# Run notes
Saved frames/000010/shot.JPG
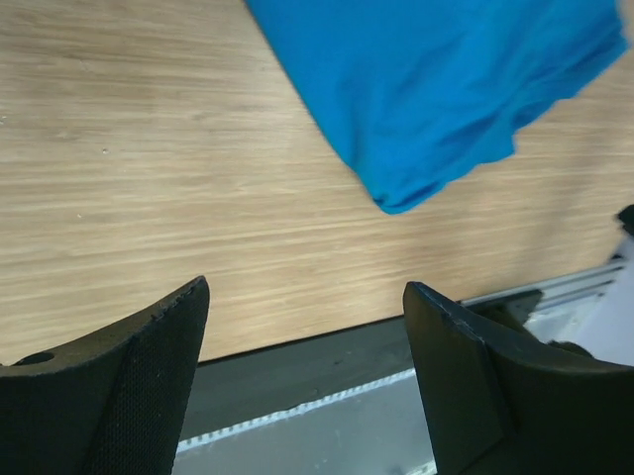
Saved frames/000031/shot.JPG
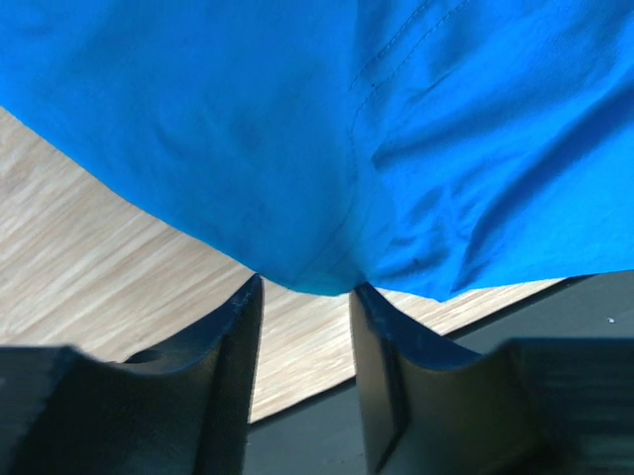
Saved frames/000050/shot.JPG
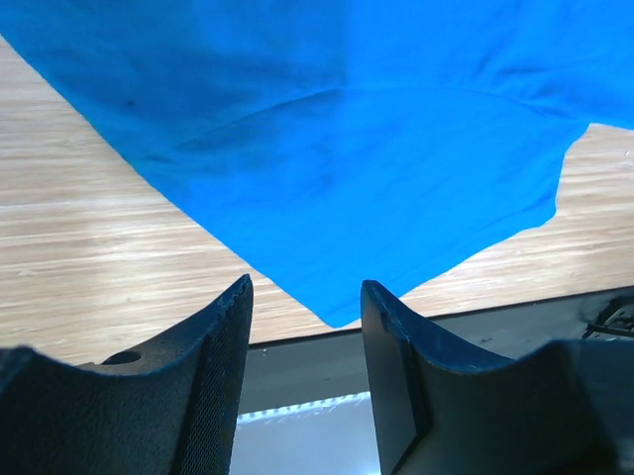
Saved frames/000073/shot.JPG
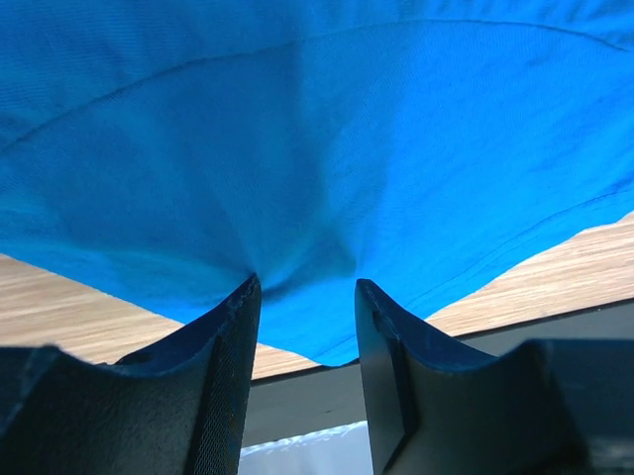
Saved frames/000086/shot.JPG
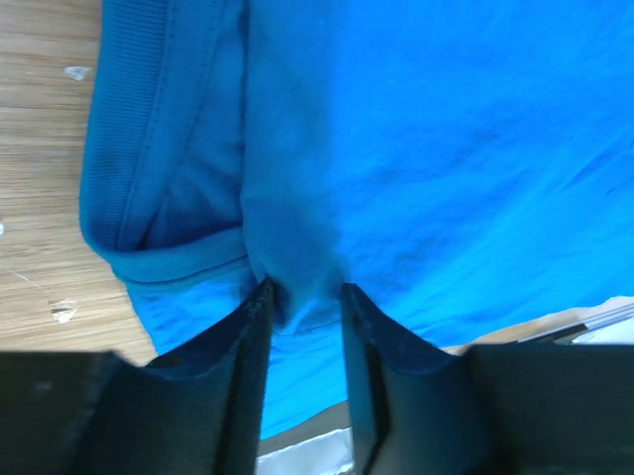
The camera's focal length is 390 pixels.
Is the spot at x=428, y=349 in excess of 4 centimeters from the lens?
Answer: yes
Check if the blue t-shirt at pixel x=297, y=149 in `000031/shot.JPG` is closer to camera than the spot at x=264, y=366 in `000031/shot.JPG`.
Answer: yes
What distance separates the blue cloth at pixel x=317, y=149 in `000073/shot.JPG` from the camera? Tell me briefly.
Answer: 11.0 centimeters from the camera.
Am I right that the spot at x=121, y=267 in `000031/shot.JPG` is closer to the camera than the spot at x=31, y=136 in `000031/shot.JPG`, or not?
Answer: no
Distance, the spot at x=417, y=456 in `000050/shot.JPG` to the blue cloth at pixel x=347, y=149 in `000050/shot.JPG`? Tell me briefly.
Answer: Around 12.8 centimeters, point to point.
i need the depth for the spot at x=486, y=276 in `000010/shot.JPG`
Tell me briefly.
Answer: 46.4 centimeters, roughly.
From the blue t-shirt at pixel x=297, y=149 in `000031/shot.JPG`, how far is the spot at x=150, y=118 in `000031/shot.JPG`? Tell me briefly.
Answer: My estimate is 4.6 centimeters.
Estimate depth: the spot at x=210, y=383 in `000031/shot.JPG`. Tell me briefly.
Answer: I'd estimate 6.9 centimeters.
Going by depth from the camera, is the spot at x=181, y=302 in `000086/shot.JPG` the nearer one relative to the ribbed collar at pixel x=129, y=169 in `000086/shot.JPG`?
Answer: no
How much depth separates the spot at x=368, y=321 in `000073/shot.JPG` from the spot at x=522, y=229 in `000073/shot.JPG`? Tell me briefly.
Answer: I'd say 3.6 centimeters.
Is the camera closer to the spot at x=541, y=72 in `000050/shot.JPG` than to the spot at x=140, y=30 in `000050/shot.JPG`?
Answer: no
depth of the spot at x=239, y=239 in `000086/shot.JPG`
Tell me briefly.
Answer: Somewhere near 13.7 centimeters.
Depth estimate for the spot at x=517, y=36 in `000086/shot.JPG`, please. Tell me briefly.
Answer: The spot at x=517, y=36 in `000086/shot.JPG` sits about 11.6 centimeters away.
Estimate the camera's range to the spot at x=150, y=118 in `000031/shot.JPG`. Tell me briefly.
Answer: The camera is 12.0 centimeters from the spot at x=150, y=118 in `000031/shot.JPG`.
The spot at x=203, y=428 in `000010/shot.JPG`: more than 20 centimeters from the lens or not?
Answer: yes
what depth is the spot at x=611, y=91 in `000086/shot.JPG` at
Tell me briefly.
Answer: 15.4 centimeters.
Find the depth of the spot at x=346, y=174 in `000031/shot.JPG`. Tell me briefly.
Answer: About 12.9 centimeters.
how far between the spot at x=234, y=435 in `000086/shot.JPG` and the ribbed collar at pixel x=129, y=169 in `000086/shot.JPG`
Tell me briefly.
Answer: They're about 7.2 centimeters apart.
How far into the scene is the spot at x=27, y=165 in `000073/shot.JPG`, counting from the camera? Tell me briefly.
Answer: Roughly 9.4 centimeters.
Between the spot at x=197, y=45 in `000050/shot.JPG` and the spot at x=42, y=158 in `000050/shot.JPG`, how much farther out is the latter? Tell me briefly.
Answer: About 2.1 centimeters further away.
